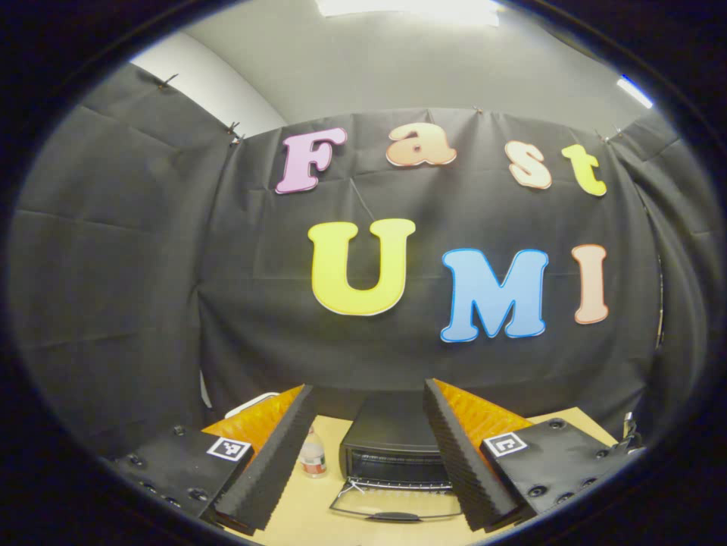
- distance from the black electric oven seen at x=392, y=444 to the small bottle seen at x=313, y=455 (meters)?
- 0.169 meters
- How much extra depth does the spot at x=550, y=325 have over the black electric oven seen at x=392, y=444 (meters)?
- 0.238 meters
- What's the length of the vector from the spot at x=419, y=437 to the spot at x=348, y=192 (meters)?
- 0.811 meters
- In terms of distance from the camera, by what margin does the spot at x=244, y=188 exceed the small bottle seen at x=313, y=455 (meters)?
- 0.545 meters
- Which sits in front relative to the camera, the spot at x=384, y=215 or the spot at x=383, y=396?
- the spot at x=383, y=396
